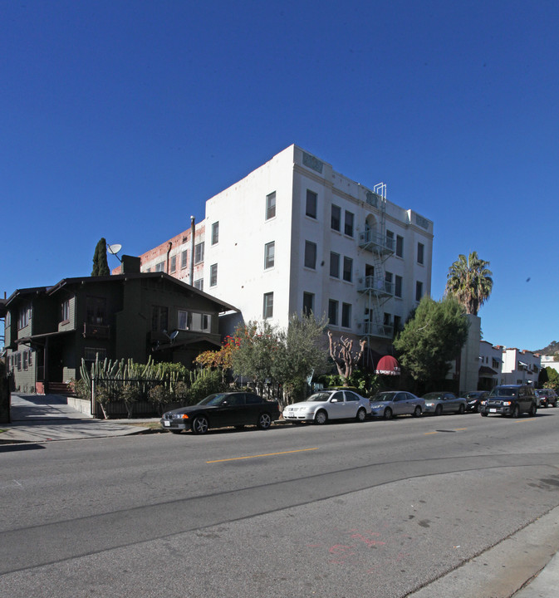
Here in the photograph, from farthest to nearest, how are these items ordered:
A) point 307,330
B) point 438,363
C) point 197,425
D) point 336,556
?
point 438,363
point 307,330
point 197,425
point 336,556

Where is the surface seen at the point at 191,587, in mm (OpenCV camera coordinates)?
(-768, 2518, 4398)

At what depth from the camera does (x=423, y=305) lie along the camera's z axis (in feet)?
113

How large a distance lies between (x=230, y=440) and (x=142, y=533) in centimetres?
865

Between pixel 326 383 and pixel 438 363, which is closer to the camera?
pixel 326 383

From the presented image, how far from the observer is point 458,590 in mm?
4648

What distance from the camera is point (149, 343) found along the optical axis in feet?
98.2

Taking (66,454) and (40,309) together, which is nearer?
(66,454)

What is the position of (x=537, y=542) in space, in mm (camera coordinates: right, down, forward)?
(3139, 2962, 6125)

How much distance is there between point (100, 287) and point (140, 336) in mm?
3601

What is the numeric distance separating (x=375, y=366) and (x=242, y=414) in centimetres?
1695

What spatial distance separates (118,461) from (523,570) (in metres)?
7.77

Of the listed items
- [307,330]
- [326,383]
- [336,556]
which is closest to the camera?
[336,556]

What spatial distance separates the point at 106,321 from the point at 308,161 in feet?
49.9

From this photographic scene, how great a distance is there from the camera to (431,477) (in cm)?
947

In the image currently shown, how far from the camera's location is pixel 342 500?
7570mm

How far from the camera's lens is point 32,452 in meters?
11.5

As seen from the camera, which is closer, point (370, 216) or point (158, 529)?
point (158, 529)

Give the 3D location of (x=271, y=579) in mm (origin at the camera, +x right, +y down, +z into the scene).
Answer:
(-77, 2585, 4648)

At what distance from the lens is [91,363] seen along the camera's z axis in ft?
89.5

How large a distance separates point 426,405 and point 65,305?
21298mm

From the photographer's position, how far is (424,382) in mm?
37594

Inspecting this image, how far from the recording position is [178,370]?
74.9 feet
